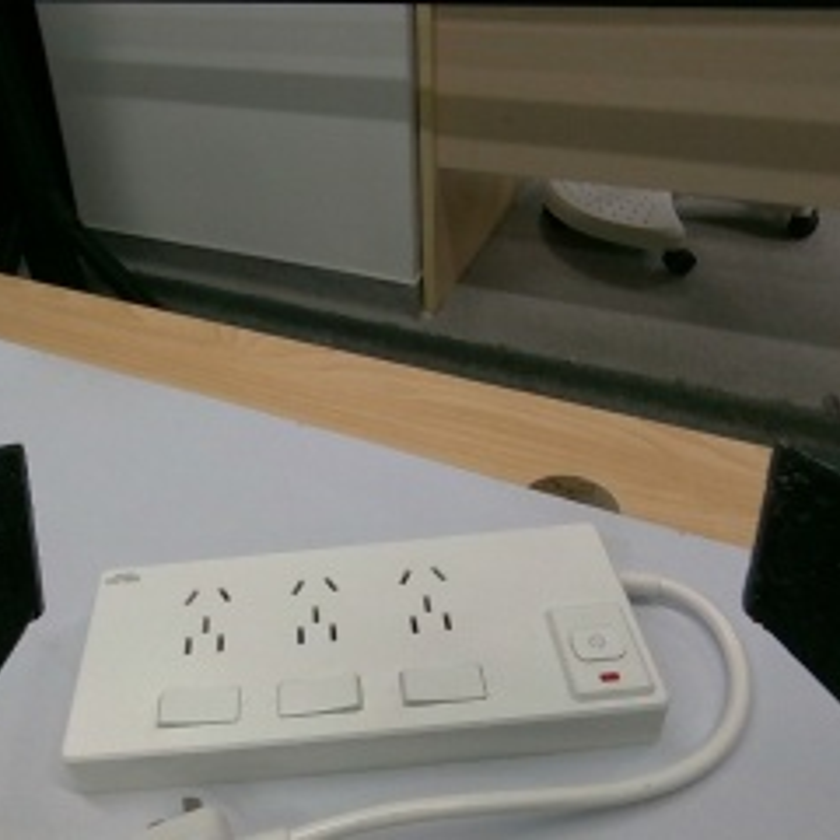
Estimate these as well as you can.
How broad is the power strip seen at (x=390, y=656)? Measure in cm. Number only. 8.8
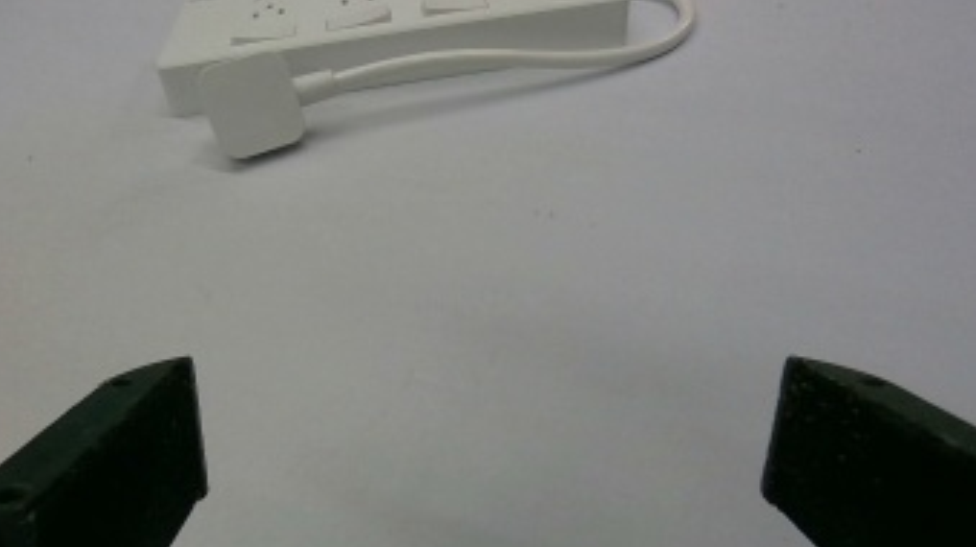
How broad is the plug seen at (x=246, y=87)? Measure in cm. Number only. 3.4
